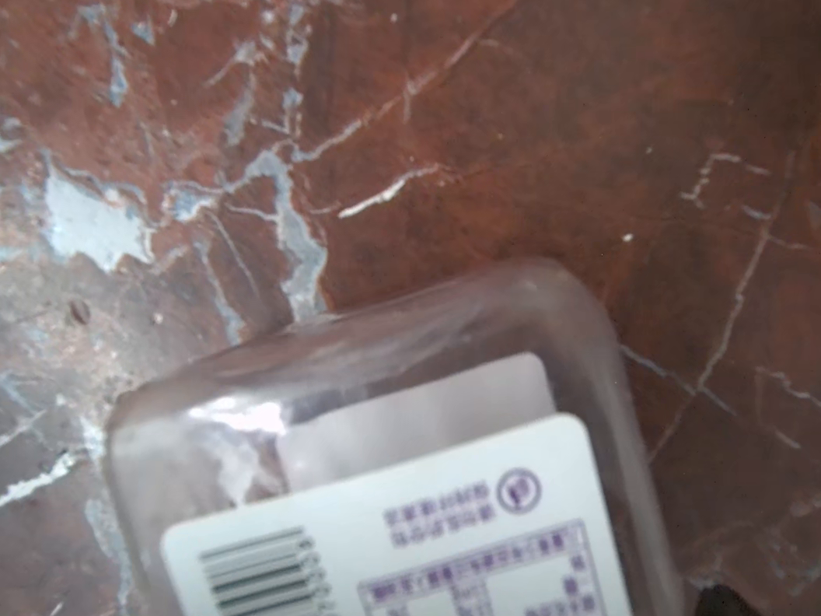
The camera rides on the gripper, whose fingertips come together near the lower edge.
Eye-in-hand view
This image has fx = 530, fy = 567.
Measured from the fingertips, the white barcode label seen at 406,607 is 3.8cm away.
